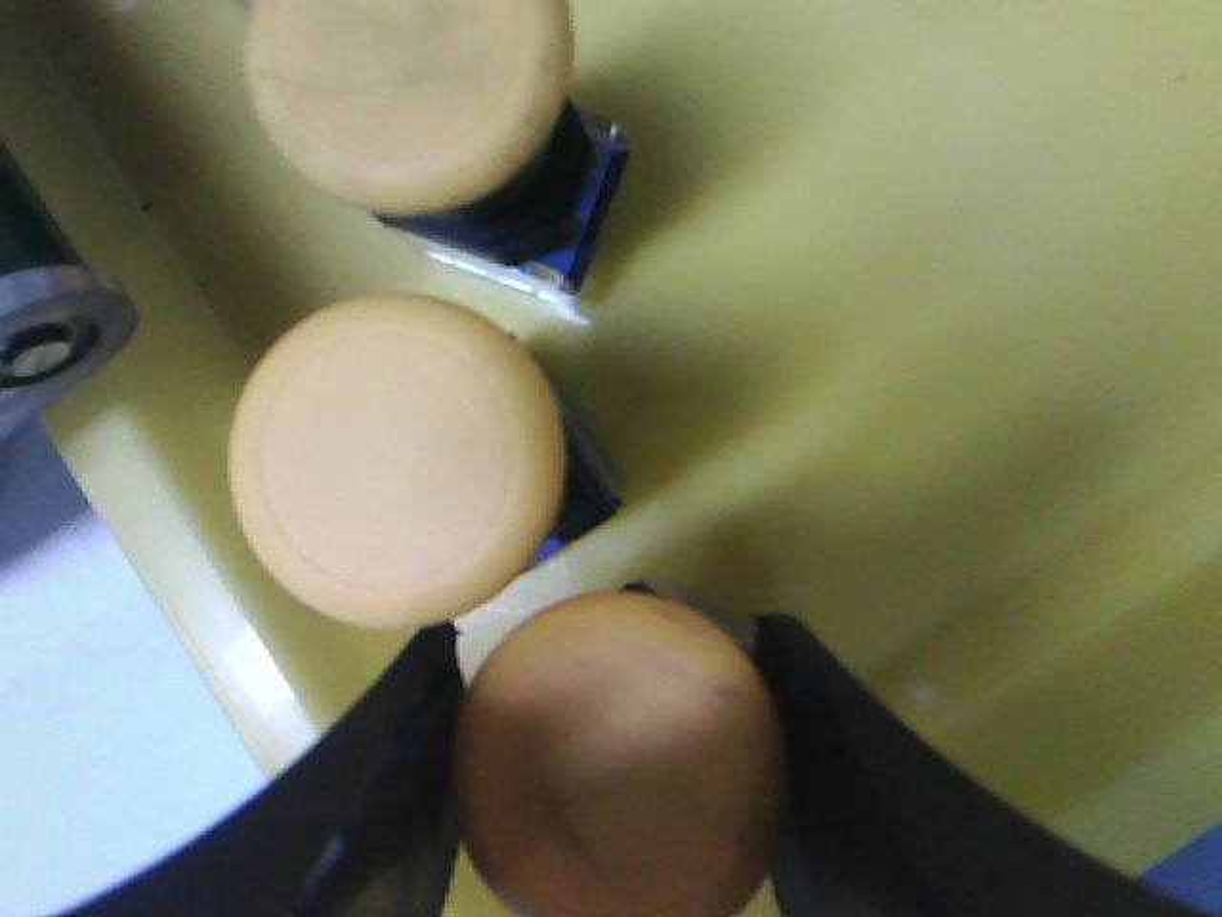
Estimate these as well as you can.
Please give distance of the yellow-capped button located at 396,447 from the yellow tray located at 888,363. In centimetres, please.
~10.6 centimetres
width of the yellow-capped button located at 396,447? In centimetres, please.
~3.9 centimetres
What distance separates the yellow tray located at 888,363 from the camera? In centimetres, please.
~17.8 centimetres
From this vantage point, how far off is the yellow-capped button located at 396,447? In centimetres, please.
~10.7 centimetres
